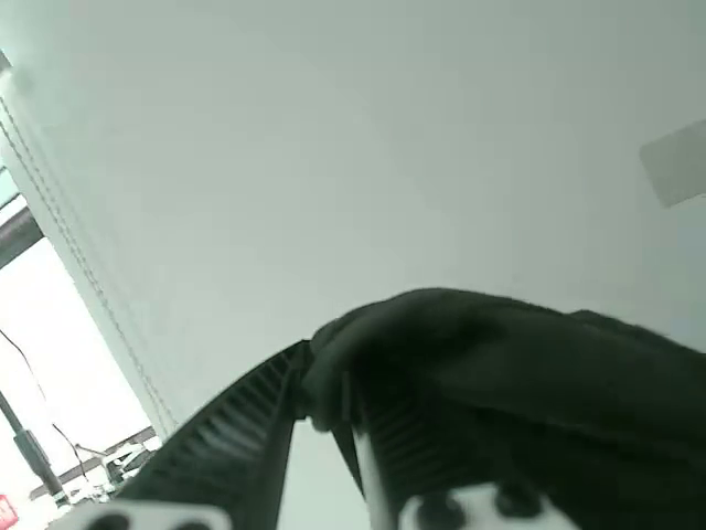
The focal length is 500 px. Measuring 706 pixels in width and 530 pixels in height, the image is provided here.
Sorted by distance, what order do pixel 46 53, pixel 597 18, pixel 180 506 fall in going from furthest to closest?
pixel 46 53 → pixel 597 18 → pixel 180 506

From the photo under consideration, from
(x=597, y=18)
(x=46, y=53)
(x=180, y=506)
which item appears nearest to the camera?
(x=180, y=506)

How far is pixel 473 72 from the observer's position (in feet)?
1.740

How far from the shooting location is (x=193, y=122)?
56.4cm

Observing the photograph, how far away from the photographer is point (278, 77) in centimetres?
54.9

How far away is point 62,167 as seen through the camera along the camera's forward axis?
1.915 ft

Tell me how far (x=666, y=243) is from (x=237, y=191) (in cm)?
47.2

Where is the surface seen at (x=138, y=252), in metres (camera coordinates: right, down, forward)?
(-0.253, -0.016, 0.595)

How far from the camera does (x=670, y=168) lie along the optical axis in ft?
1.691

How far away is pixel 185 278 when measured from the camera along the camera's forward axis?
59.6 centimetres

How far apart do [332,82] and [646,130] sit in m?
0.335

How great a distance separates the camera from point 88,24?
0.554 meters

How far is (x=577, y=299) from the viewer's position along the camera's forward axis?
0.554 m

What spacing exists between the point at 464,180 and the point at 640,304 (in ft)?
0.764

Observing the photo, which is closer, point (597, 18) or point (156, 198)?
point (597, 18)

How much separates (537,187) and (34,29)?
23.16 inches

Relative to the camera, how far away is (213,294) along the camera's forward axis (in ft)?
1.956

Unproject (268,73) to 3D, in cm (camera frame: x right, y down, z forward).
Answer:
(-9.1, -21.1, 54.9)

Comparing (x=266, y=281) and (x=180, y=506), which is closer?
(x=180, y=506)

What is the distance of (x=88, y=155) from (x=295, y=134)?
0.243 metres

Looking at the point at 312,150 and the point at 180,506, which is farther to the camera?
the point at 312,150

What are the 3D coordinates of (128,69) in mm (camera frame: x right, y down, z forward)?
(-249, -220, 559)

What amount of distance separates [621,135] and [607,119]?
2.2 cm
